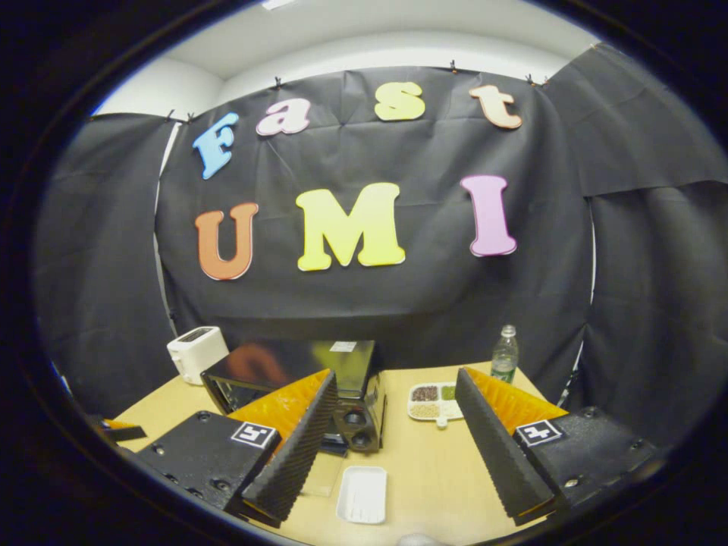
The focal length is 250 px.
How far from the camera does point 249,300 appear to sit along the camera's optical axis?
2.644ft

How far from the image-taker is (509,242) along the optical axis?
25.92 inches

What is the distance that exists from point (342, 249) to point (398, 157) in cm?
39.9

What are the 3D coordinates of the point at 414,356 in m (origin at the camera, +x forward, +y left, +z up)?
(0.742, -0.159, -0.310)

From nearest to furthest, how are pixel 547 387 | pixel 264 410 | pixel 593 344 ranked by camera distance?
1. pixel 264 410
2. pixel 593 344
3. pixel 547 387

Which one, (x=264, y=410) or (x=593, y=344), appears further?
(x=593, y=344)

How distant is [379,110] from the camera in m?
0.72

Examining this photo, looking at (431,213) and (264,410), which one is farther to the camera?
(431,213)

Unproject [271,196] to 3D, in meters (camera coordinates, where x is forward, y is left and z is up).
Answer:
(0.786, 0.335, 0.304)

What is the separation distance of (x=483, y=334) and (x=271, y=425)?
773 mm

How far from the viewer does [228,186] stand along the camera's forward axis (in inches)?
31.66

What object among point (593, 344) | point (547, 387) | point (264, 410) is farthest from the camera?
point (547, 387)

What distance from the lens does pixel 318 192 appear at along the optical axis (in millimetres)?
772

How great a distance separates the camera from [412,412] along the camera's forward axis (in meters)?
0.45

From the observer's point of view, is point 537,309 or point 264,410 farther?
point 537,309

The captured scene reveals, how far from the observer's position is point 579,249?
60.5 centimetres

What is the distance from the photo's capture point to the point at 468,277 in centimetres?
70.2

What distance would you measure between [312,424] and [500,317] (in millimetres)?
766

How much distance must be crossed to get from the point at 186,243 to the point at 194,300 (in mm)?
277

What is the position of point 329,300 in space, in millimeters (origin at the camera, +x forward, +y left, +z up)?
(773, 111, -100)

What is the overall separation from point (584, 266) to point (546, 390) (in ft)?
1.95

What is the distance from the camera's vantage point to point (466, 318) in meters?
0.71

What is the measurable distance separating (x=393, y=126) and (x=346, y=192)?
0.33 m
